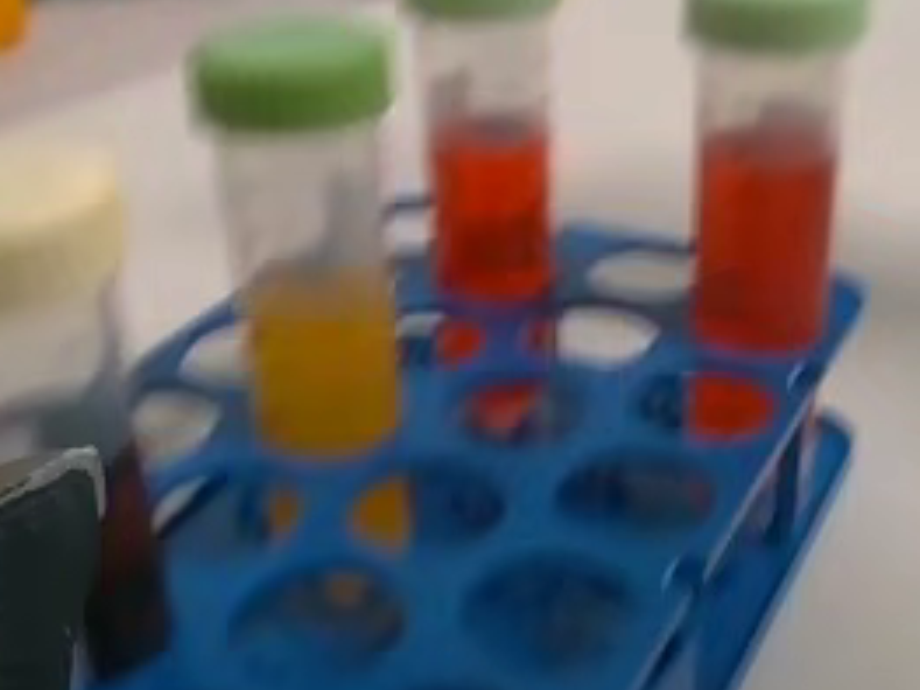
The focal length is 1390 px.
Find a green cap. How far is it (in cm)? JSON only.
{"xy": [299, 71], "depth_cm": 22.0}
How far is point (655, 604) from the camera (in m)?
0.210
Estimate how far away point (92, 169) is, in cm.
18.1
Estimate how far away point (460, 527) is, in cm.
24.1
